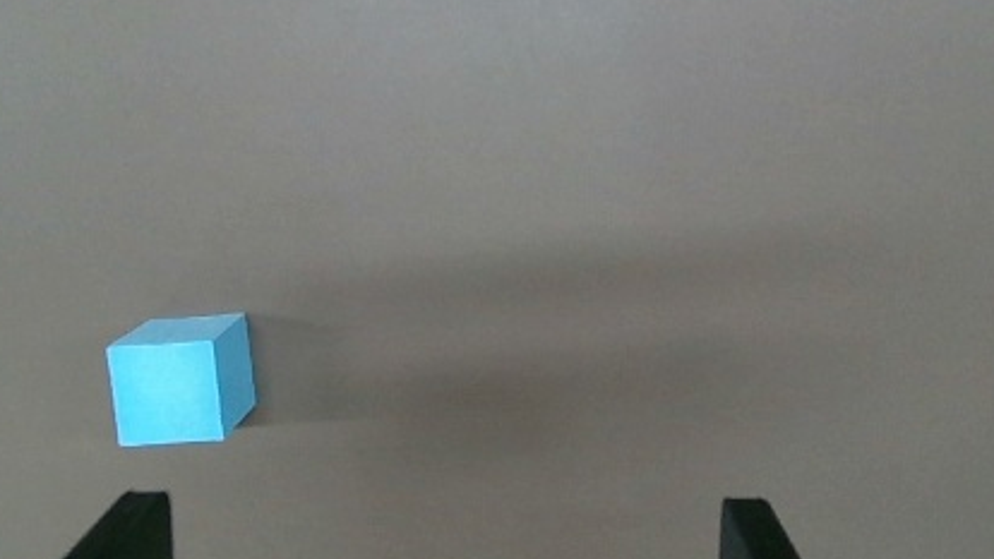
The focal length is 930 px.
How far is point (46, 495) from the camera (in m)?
0.599
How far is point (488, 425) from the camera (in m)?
0.583
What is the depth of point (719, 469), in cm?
58.1
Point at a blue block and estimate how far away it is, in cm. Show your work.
Position in the image: (183, 387)
Endpoints: (111, 385), (252, 375)
Apparent size = √((252 - 111)² + (385 - 375)²) = 141 px
True size ≈ 8.1 cm
Distance = focal length × true size / apparent size = 930 × 8.1 / 141 = 53.4 cm
